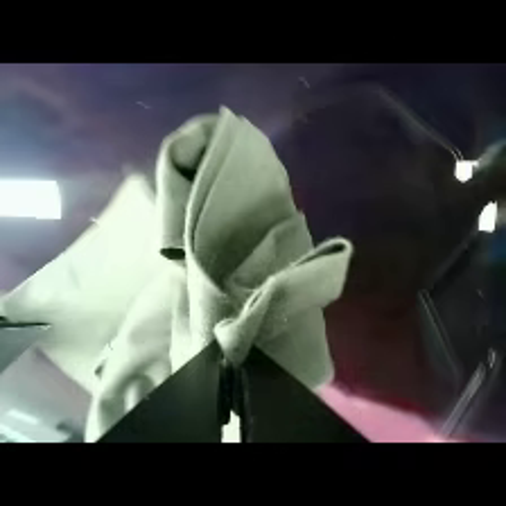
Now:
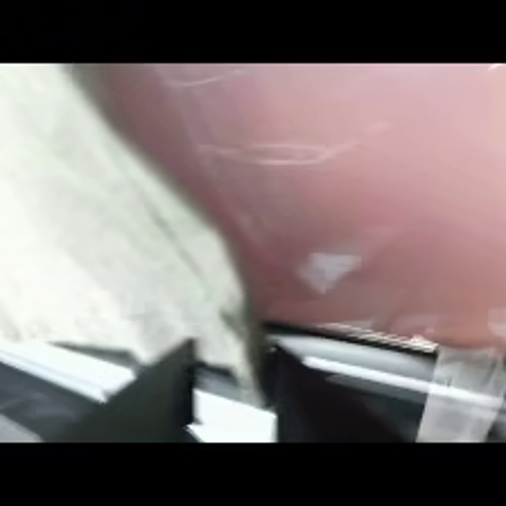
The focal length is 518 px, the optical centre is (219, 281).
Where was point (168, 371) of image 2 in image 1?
on the gripper
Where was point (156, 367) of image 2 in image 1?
on the gripper
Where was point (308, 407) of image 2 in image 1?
on the gripper
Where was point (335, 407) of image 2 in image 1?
on the gripper
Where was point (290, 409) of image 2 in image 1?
on the gripper
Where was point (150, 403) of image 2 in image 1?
on the gripper
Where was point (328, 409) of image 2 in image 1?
on the gripper
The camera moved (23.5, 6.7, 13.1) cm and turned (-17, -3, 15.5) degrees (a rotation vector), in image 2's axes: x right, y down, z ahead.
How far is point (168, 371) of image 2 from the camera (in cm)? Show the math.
In image 1: it moves with the camera, so can't triangulate
Estimated depth ≈ 15.8 cm
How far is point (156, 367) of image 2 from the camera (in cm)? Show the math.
In image 1: it moves with the camera, so can't triangulate
Estimated depth ≈ 16.3 cm
